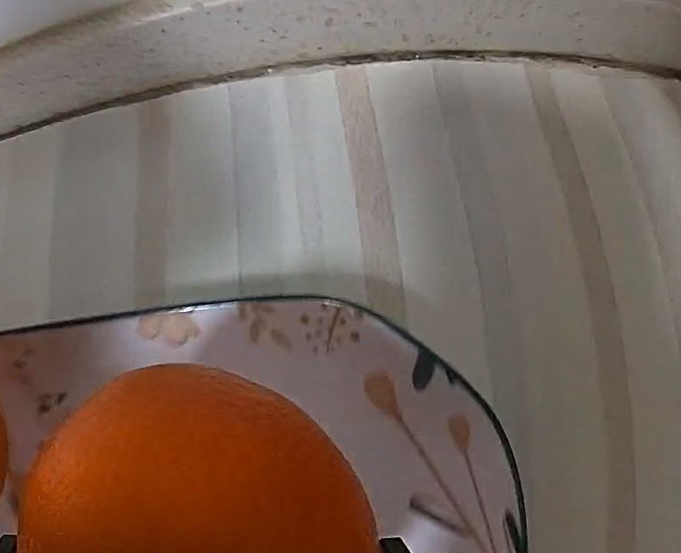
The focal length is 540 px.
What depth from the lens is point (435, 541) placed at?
14.5 centimetres

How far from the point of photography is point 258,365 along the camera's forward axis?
160 millimetres

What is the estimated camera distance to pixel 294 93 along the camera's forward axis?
0.712 ft

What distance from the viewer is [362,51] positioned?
0.219 meters

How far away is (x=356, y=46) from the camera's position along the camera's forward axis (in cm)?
21.7

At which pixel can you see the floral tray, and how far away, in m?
[485,447], 0.141 m

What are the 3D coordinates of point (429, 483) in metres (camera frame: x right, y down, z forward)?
(0.028, 0.058, 0.150)

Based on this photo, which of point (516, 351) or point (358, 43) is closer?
point (516, 351)

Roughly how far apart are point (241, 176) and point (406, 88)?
7.8cm

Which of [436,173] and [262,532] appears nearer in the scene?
[262,532]

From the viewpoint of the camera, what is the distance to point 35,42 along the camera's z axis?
186 mm

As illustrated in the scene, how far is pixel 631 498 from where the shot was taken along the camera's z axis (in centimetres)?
15.9

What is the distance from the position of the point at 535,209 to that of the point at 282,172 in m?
0.096

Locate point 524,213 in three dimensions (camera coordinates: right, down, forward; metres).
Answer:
(0.069, -0.026, 0.195)

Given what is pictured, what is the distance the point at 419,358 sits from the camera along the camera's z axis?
149mm

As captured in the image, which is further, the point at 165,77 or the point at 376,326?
the point at 165,77

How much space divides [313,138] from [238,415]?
0.148 meters

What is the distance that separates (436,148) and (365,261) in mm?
56
